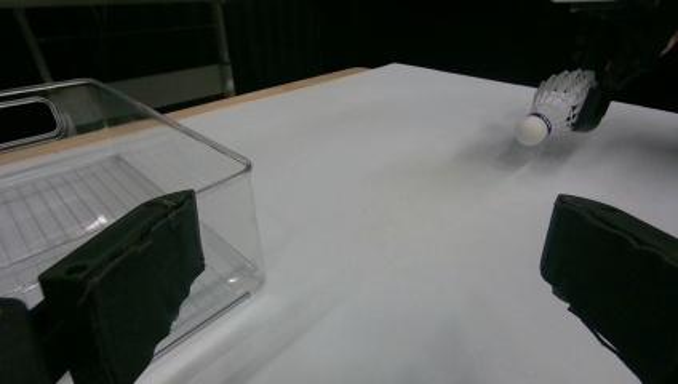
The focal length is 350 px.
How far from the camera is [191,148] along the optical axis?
0.21 meters

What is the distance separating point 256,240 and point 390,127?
28.3 cm

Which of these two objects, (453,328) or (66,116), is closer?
(453,328)

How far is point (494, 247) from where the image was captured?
24.0 centimetres

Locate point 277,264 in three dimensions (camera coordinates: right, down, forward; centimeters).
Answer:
(-3.8, 4.7, 22.2)

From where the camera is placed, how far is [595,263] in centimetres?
7.4

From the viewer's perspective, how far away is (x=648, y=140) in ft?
1.33

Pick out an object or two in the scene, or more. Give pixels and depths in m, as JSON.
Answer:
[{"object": "shuttlecock", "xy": [560, 103], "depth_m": 0.309}]

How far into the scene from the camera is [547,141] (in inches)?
15.69

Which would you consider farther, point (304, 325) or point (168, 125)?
point (168, 125)

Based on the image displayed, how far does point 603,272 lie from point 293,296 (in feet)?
0.52

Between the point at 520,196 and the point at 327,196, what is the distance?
166mm

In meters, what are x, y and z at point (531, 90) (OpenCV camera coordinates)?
(0.329, -0.171, 0.582)

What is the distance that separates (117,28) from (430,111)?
159.7 cm

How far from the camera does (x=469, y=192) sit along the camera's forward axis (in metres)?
0.30

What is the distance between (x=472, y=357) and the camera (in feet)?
0.56

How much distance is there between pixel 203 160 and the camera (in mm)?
206

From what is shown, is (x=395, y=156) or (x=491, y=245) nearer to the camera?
(x=491, y=245)
